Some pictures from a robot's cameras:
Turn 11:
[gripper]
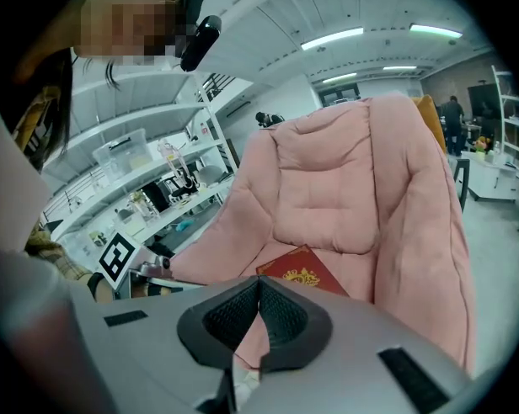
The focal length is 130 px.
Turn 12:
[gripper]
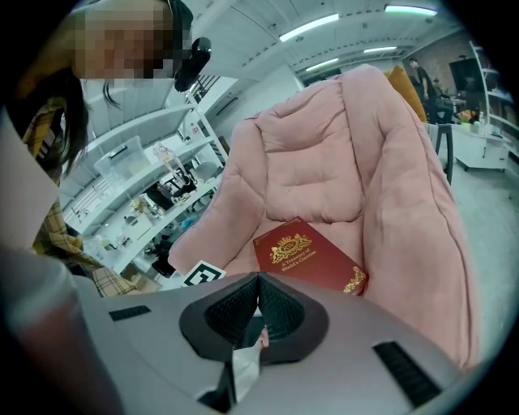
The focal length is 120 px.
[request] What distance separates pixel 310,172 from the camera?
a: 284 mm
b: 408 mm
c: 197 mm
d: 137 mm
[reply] b
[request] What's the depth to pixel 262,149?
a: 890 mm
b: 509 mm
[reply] b
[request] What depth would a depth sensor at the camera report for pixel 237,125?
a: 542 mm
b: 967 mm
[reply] a
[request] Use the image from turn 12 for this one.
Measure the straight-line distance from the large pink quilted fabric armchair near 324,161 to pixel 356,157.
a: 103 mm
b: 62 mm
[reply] a
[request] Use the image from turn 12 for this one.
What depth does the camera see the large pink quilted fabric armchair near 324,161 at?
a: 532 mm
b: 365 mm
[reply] b
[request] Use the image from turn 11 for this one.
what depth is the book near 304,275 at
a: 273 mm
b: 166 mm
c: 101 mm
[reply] a
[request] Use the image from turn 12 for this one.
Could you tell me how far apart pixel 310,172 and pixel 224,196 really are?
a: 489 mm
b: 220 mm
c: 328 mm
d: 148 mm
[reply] c
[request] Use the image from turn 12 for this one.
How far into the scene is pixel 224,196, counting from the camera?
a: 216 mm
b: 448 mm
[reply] b
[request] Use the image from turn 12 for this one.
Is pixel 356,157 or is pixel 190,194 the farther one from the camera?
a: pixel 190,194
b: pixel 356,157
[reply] a
